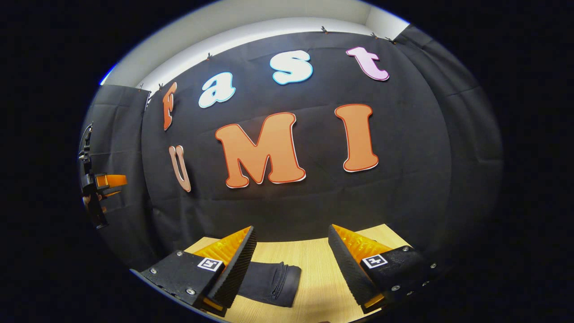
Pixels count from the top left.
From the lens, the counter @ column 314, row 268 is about 39.9 cm away.
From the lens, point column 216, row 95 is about 57.5 cm away.
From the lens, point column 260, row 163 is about 58.2 cm away.
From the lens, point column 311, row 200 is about 59.0 cm away.
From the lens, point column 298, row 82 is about 52.2 cm away.
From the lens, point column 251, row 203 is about 62.7 cm away.
